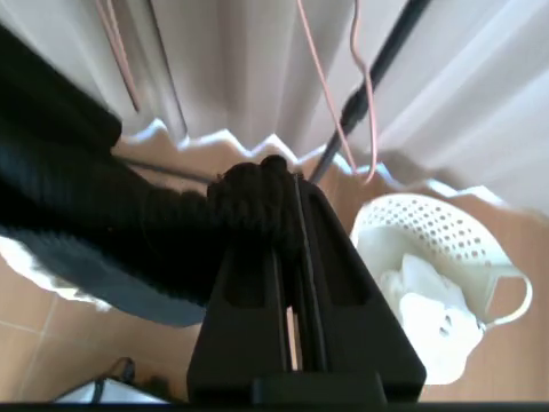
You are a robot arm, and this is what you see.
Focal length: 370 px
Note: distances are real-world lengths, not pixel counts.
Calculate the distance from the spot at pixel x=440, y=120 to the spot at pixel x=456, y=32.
About 337 mm
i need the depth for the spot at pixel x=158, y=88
About 1035 mm
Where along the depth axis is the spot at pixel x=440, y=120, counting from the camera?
About 1000 mm
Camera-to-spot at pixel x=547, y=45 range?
About 681 mm
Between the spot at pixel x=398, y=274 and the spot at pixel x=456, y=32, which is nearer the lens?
The spot at pixel x=456, y=32
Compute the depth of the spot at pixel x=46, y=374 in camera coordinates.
About 1115 mm
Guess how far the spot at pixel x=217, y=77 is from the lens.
About 1029 mm
